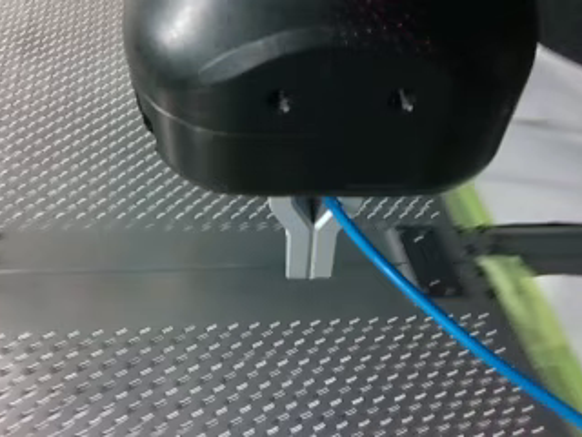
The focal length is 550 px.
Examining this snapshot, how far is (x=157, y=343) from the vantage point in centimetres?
48.1

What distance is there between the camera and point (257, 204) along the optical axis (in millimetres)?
618

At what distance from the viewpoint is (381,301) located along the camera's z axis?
55.9 centimetres

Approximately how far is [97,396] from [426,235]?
1.258 ft

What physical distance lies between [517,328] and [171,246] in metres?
0.36

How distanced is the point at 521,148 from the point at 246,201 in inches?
16.42

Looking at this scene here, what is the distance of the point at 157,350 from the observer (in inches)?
18.74

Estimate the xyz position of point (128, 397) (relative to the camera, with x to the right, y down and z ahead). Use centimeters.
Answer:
(-13.3, 14.6, 44.4)

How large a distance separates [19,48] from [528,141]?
709 mm

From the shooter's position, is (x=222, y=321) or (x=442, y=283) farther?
(x=442, y=283)

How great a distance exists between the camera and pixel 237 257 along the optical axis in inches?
22.13

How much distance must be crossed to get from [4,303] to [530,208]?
603 mm

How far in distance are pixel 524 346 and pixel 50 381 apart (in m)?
0.45

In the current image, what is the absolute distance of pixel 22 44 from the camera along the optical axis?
28.79 inches

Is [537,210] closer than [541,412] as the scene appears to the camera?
No

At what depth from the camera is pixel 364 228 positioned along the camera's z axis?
2.051ft

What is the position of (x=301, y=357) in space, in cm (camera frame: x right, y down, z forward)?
(0.9, 12.6, 49.8)

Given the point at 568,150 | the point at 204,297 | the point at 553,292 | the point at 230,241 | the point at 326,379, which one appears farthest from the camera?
the point at 568,150

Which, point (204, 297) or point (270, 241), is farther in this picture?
point (270, 241)

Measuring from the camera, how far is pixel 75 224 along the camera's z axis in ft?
1.80

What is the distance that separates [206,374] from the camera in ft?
1.54

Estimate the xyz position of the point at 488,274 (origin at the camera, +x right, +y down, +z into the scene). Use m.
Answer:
(0.215, 0.061, 0.613)

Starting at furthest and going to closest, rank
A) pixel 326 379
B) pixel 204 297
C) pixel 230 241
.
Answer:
pixel 230 241, pixel 204 297, pixel 326 379
